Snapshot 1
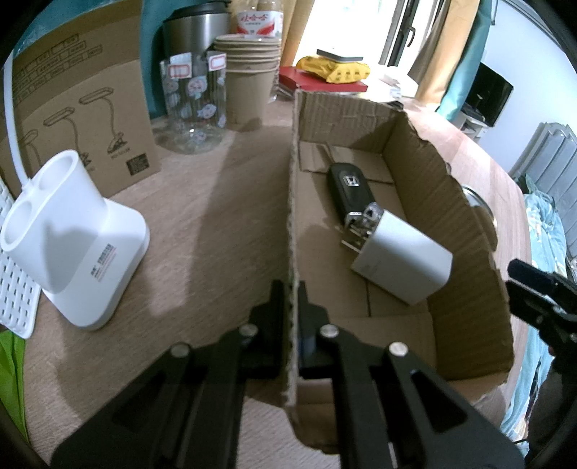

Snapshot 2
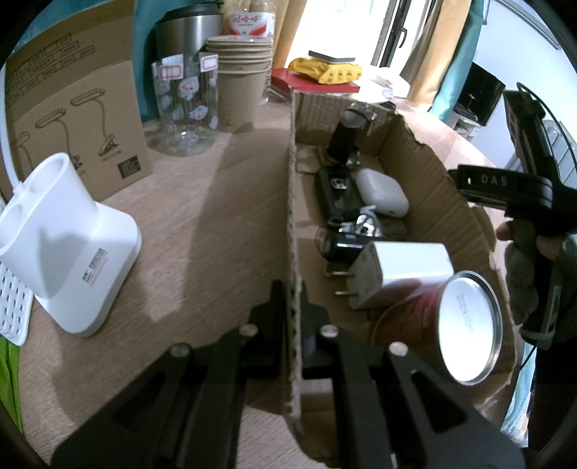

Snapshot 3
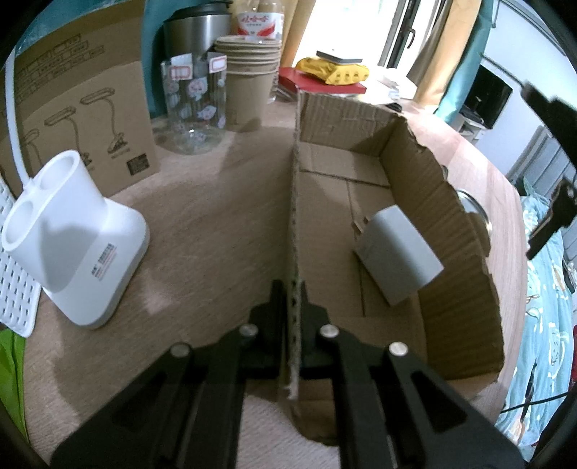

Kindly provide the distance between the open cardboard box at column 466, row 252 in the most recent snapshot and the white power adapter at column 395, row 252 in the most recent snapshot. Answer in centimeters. Roughly 5.8 centimeters
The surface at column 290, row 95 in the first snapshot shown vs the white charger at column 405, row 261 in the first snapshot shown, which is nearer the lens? The white charger at column 405, row 261 in the first snapshot shown
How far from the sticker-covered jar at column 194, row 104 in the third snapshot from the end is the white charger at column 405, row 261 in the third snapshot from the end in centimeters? Roughly 20.8 centimeters
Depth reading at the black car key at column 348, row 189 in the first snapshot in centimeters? Roughly 17.8 centimeters
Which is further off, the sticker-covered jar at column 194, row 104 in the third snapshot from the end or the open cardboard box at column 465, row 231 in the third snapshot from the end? The sticker-covered jar
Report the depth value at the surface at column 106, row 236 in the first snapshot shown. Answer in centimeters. Roughly 12.9 centimeters
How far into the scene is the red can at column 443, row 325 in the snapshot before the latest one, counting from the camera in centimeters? Roughly 6.8 centimeters
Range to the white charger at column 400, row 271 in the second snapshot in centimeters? Roughly 10.2 centimeters
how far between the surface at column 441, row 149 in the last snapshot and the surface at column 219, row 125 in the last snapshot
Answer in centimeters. Roughly 40.1 centimeters
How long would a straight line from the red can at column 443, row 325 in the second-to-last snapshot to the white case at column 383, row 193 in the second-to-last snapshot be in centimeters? Roughly 11.8 centimeters
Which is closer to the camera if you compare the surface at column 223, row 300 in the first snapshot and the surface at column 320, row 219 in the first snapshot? The surface at column 223, row 300 in the first snapshot
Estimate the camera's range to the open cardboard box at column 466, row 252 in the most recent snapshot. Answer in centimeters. Roughly 11.5 centimeters
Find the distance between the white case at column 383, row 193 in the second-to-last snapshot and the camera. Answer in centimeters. Roughly 16.3 centimeters
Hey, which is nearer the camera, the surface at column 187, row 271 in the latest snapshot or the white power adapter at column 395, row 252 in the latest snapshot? The white power adapter at column 395, row 252 in the latest snapshot
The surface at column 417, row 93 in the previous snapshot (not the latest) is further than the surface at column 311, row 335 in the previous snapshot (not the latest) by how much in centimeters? Roughly 72.7 centimeters
